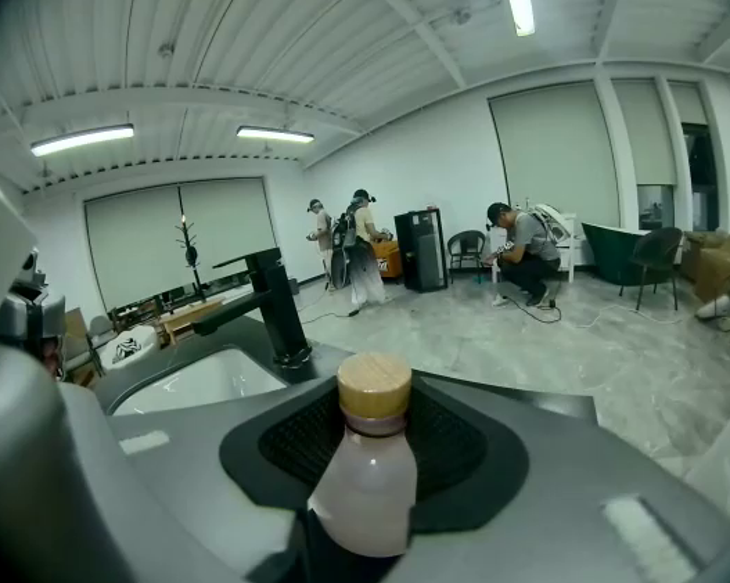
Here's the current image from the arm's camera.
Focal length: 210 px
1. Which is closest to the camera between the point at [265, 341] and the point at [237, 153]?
the point at [265, 341]
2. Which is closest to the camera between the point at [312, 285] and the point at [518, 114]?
the point at [518, 114]
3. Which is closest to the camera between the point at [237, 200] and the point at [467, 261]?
the point at [467, 261]
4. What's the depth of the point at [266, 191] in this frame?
13.2 feet
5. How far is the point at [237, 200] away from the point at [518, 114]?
16.4 feet
